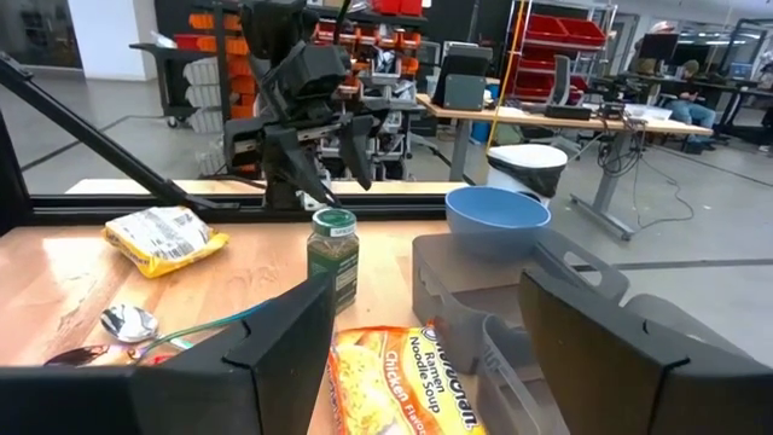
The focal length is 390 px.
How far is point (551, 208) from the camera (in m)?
3.07
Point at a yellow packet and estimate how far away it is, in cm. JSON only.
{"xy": [162, 236], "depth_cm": 47.6}
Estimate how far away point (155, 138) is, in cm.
351.4
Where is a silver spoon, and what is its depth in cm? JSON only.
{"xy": [129, 324], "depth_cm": 36.3}
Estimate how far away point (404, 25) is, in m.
2.03
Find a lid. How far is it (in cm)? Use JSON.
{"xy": [535, 156], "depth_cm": 211.0}
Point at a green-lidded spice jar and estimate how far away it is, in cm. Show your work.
Location: (333, 242)
Endpoints: (307, 261), (356, 261)
Apparent size = 356 - 307 = 49 px
Real size ~ 5.0 cm
Depth = focal length * real size / apparent size = 390 * 5.0 / 49 = 39.8 cm
